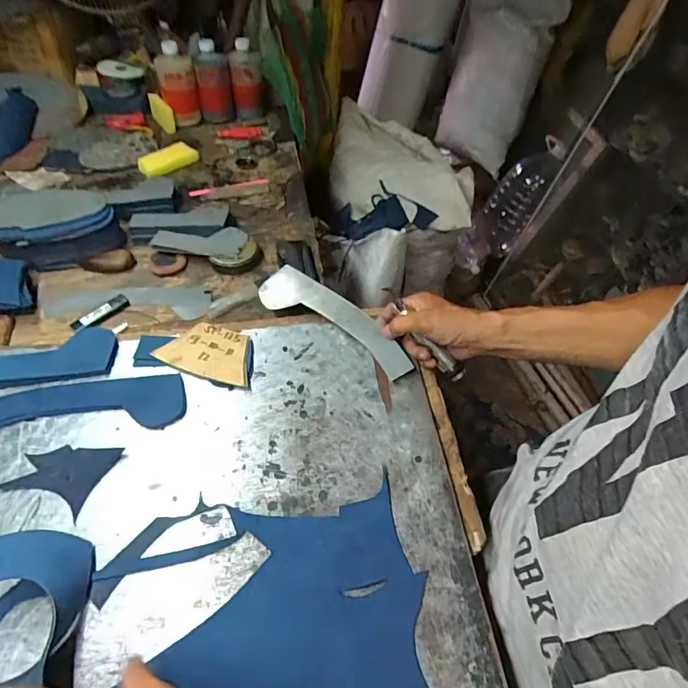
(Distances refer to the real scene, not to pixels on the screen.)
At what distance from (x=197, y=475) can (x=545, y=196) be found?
1549mm

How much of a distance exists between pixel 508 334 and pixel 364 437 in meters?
0.191

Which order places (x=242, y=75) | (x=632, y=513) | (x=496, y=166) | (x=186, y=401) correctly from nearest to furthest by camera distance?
(x=632, y=513)
(x=186, y=401)
(x=242, y=75)
(x=496, y=166)

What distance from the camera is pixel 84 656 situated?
372mm

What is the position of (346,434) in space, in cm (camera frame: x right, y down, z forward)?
(0.3, 10.0, 50.4)

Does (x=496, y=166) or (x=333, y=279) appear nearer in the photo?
(x=333, y=279)

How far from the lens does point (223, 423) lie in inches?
20.04

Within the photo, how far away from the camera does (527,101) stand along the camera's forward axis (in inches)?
74.34

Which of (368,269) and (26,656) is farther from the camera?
(368,269)

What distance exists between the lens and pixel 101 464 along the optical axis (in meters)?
0.469

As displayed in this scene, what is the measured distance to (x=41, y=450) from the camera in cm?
48.2

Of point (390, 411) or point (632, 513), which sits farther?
point (390, 411)

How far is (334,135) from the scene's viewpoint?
4.310 feet

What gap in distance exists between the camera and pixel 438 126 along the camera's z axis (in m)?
1.842

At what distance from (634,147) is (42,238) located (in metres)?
1.595

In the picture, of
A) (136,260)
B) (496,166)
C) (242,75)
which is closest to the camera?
(136,260)

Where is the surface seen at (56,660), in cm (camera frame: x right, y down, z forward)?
(-23.6, 26.0, 37.1)

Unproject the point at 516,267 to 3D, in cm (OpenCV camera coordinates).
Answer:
(70.0, -31.1, 183.1)

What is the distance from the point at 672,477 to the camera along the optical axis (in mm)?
221

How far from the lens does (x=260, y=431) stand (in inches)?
19.86

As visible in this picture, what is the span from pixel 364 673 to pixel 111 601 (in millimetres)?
227

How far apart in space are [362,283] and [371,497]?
2.366 ft

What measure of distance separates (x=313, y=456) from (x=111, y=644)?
0.771 feet
